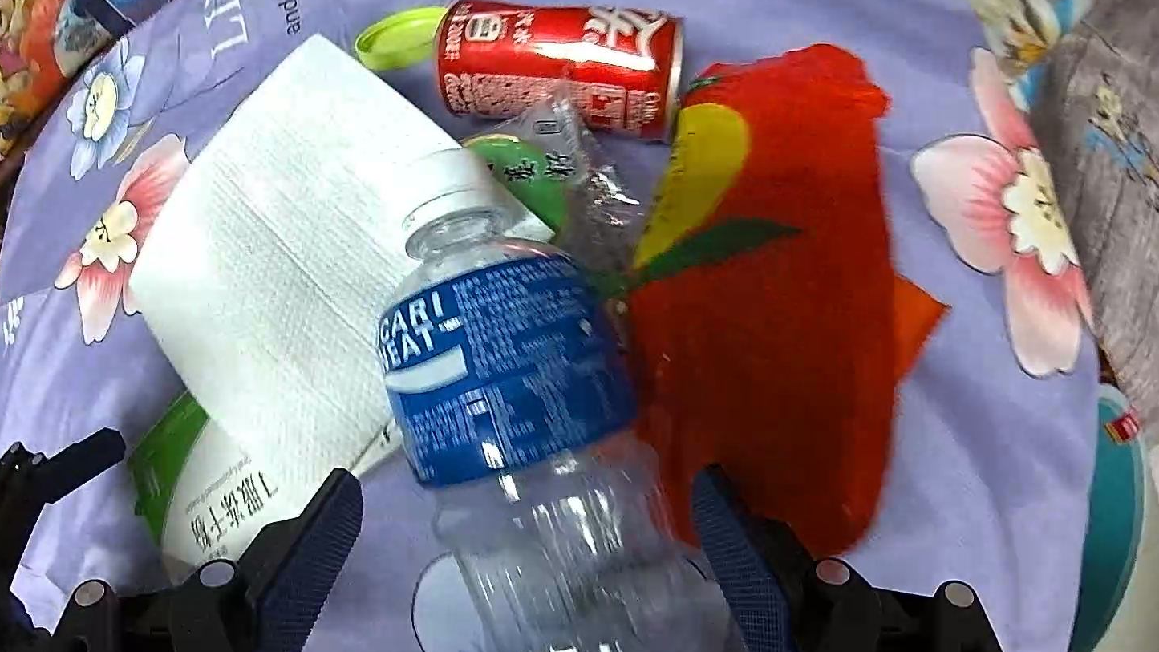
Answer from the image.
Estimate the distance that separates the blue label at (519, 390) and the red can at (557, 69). 117 millimetres
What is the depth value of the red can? 153 millimetres
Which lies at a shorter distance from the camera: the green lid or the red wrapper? The red wrapper
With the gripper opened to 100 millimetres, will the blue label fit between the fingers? Yes
